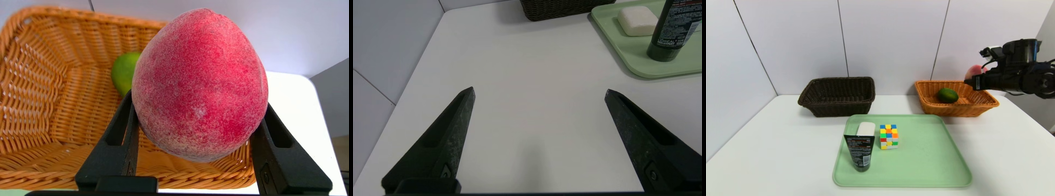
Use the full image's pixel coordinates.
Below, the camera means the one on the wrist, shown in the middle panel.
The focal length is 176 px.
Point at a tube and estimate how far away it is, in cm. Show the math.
Pixel: (671, 30)
Opposite edges: (657, 21), (691, 35)
Size in the image = √((691 - 657)² + (35 - 21)²) = 37 px
Physical size ≈ 5.5 cm
Depth = focal length × physical size / size in the image = 176 × 5.5 / 37 = 26.2 cm
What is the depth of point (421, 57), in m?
0.417
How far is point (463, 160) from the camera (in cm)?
23.8
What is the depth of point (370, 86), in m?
0.279
